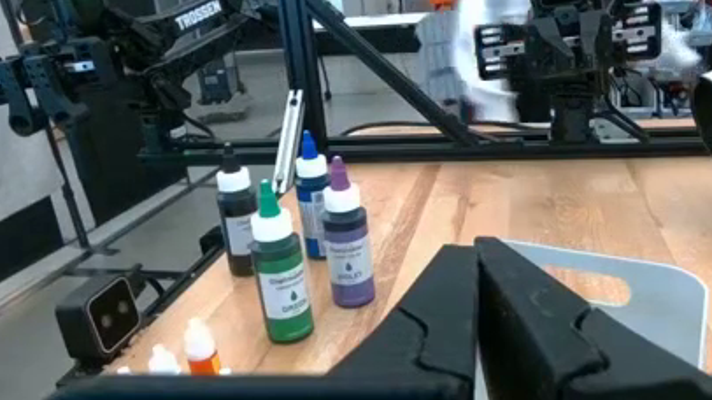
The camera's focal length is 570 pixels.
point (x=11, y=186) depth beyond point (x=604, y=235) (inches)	85.5
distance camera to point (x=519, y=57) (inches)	22.4
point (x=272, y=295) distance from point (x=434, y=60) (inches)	96.2
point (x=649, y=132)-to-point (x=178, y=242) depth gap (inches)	82.2
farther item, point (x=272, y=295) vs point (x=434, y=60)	point (x=434, y=60)
